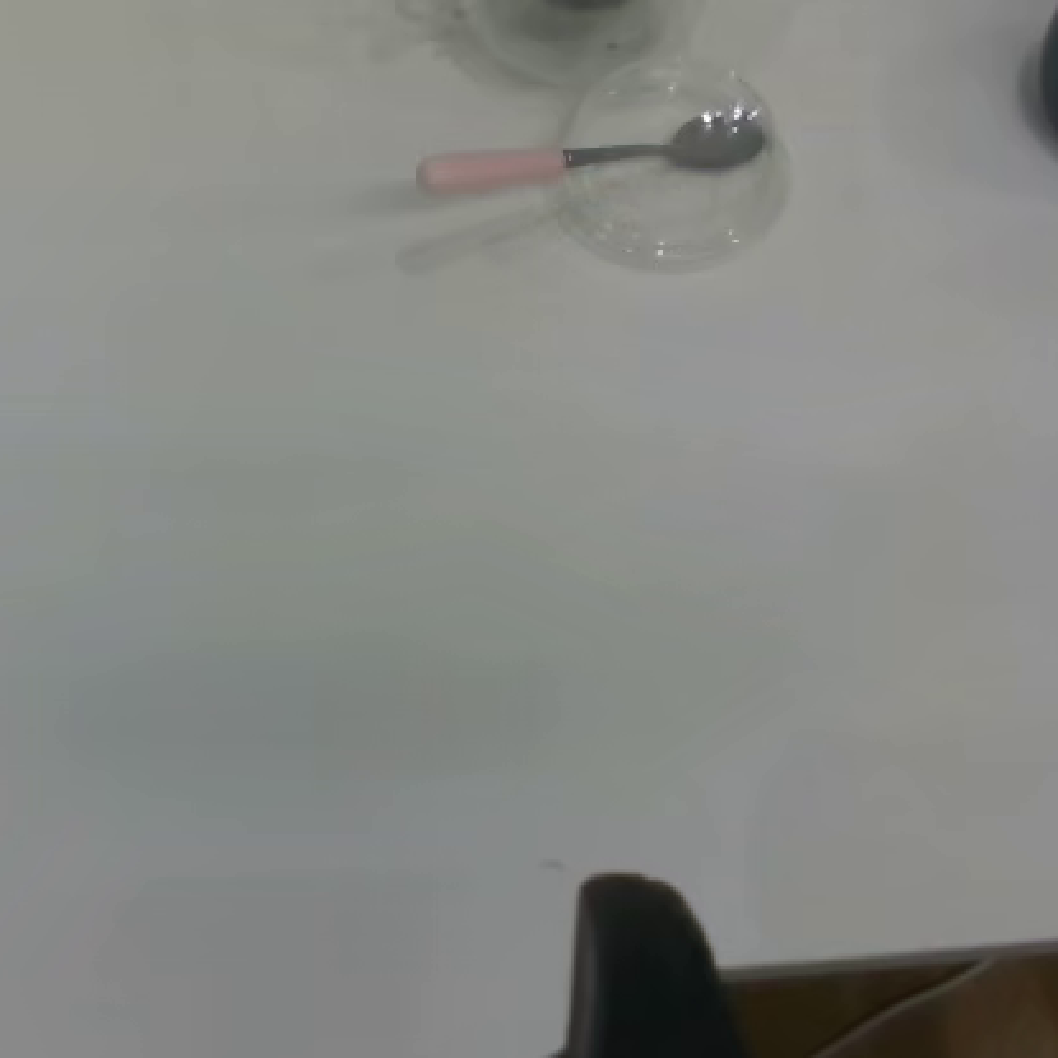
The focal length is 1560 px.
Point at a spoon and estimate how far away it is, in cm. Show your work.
Pixel: (717, 138)
Edge pixels: (418, 167), (766, 135)
Size in pixels = sqrt((766 - 418)^2 + (167 - 135)^2) = 349 px
Real size: about 13.3 cm
Distance from the camera = focal length * real size / size in pixels = 1560 * 13.3 / 349 = 59.4 cm
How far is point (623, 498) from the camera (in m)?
0.541
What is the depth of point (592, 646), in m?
0.518
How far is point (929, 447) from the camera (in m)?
0.548
